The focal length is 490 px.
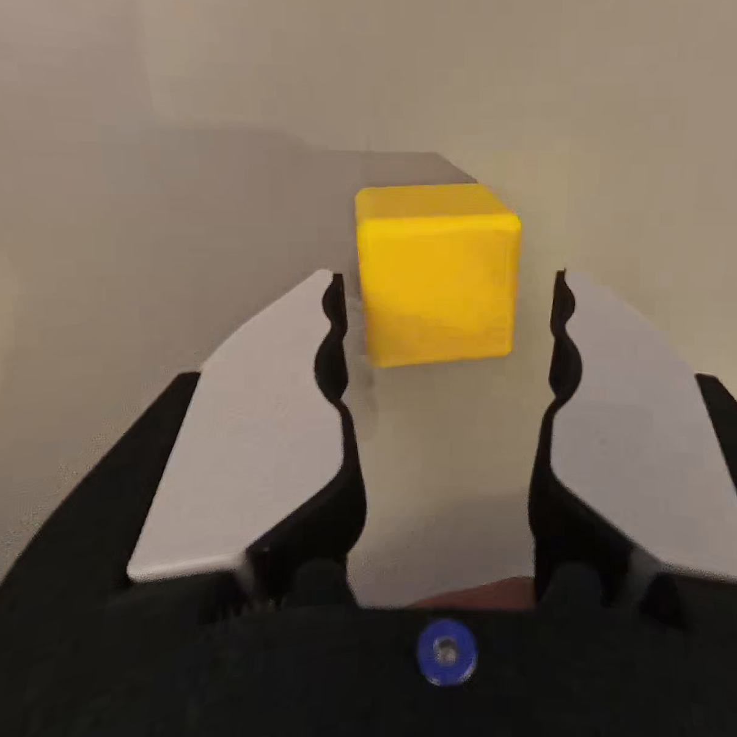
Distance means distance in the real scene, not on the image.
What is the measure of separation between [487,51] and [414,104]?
0.026 meters

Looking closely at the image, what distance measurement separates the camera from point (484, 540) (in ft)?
0.793

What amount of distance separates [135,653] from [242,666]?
1.4cm

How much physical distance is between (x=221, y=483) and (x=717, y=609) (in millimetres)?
65

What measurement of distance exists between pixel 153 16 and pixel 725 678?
0.169 meters

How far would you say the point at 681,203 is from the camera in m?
0.153

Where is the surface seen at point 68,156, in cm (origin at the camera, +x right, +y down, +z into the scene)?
(-8.0, -6.0, 14.5)

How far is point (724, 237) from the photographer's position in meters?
0.160

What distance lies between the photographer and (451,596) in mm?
262

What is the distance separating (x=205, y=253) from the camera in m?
0.161

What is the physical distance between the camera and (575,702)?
0.155 ft

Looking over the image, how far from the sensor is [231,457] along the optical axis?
81 millimetres

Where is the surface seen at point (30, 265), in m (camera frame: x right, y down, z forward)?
(-0.097, -0.032, 0.162)

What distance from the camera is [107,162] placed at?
146mm

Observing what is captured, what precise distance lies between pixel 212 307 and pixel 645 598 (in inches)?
5.80

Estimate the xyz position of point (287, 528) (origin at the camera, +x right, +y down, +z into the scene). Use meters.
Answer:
(-0.010, 0.020, 0.070)

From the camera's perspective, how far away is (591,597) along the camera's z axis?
57mm
